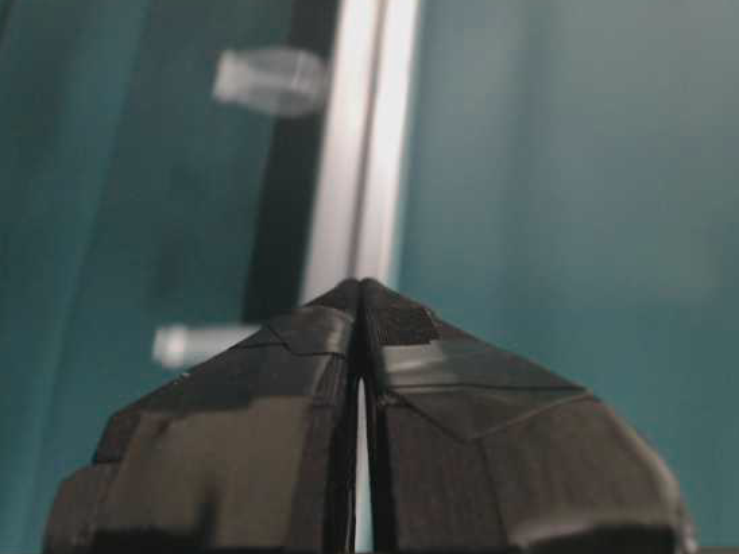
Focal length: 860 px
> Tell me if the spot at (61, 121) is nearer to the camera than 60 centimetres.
yes
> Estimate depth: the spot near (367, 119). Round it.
approximately 34 centimetres
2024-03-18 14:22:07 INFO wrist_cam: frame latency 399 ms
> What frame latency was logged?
399 ms
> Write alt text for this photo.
Two dark, tape-wrapped gripper fingers in front of blurred teal surfaces and a pale vertical strip.
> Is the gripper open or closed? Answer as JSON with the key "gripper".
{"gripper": "closed"}
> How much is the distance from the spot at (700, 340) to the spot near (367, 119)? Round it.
approximately 17 centimetres
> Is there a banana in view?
No, there is no banana in view.
